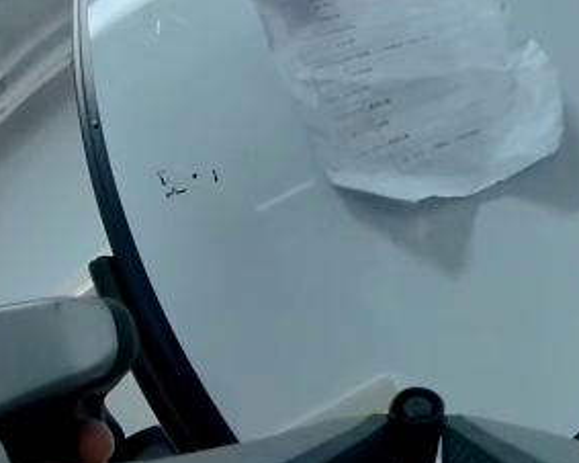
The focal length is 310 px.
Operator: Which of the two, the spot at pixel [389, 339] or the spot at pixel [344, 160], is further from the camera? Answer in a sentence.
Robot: It's the spot at pixel [344, 160].
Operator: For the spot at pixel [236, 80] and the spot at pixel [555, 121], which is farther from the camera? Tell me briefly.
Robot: Looks like the spot at pixel [236, 80].
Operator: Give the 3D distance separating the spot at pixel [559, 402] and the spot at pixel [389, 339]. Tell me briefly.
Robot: roughly 6.0 inches
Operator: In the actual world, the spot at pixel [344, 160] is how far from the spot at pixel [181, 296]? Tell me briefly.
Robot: About 5.8 inches, straight-line.
